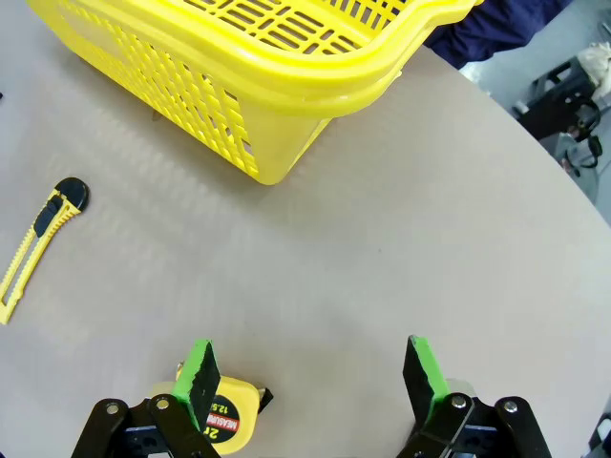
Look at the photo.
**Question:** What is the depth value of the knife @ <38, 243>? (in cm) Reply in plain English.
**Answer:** I'd say 25.4 cm.

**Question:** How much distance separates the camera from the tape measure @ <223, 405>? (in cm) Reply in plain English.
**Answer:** Approximately 20.4 cm.

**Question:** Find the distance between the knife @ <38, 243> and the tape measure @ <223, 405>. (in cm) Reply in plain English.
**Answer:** Straight line: 21.8 cm.

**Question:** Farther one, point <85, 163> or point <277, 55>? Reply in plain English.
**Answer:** Point <85, 163> sits farther back.

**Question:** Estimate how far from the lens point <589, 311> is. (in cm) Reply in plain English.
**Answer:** Maybe 23.6 cm.

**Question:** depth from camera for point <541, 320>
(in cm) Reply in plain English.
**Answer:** That's 23.9 cm.

